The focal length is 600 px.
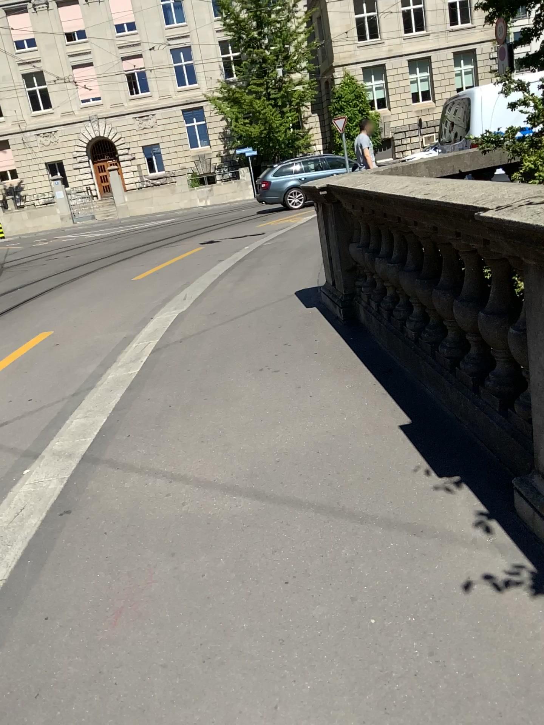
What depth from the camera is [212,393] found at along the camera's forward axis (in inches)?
150

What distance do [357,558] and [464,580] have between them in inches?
14.3

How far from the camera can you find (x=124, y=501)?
2732 mm

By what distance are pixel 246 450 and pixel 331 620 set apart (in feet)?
4.13

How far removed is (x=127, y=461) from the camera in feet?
10.2

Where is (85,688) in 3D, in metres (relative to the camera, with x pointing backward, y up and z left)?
(-1.76, -0.96, 0.55)

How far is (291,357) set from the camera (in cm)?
419

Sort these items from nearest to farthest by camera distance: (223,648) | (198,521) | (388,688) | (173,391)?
(388,688), (223,648), (198,521), (173,391)

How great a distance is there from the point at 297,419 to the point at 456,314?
39.4 inches

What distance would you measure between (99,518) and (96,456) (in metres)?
0.64

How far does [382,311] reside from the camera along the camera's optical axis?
4.08m

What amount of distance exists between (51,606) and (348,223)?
10.9ft

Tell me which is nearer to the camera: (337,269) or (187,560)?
(187,560)

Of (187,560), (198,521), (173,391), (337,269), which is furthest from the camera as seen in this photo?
(337,269)

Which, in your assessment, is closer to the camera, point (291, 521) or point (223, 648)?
point (223, 648)

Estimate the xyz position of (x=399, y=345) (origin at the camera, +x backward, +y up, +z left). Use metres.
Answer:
(-3.72, 0.09, -0.78)

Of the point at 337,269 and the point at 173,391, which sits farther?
the point at 337,269

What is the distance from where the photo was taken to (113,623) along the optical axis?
1.99m

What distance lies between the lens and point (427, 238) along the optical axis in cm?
284

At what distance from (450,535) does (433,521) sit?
0.10 metres

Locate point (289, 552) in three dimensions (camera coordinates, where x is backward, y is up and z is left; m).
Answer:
(-2.16, -0.69, -0.06)

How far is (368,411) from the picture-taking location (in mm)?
3152

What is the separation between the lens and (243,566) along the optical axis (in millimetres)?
2141
